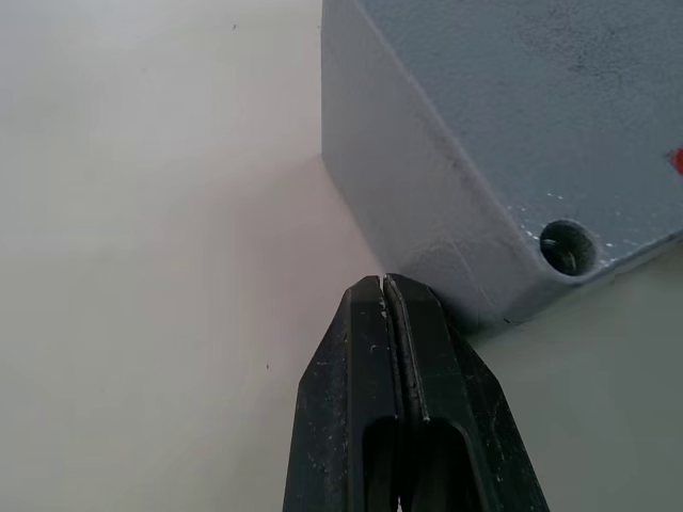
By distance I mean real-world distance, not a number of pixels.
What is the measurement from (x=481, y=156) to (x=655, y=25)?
48mm

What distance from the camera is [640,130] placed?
0.067 metres

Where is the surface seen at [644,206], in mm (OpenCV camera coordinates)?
(45, -7, 62)

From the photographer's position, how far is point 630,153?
0.213ft

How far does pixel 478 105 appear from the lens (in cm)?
6.6

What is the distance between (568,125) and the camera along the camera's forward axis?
0.215ft

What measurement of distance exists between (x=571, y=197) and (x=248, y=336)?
7.9 cm

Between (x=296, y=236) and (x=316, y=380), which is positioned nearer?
(x=316, y=380)

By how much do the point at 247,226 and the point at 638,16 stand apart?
99 millimetres

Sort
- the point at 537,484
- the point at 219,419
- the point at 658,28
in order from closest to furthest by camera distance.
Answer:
the point at 537,484, the point at 658,28, the point at 219,419

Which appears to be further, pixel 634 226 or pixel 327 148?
pixel 327 148

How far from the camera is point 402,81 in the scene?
0.224ft

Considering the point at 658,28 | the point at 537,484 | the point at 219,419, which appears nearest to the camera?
the point at 537,484

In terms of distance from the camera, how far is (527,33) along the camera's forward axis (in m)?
0.073

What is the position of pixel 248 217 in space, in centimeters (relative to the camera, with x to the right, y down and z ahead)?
(-2.7, -1.1, 12.0)

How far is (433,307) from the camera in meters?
0.077

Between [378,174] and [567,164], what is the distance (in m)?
0.036

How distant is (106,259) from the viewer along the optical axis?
0.115 m

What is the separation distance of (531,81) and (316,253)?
0.221 ft

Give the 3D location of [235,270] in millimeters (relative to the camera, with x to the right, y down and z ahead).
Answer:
(-29, 4, 113)

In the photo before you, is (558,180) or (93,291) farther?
(93,291)

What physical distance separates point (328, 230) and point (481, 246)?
60 mm

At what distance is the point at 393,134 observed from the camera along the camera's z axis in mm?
77
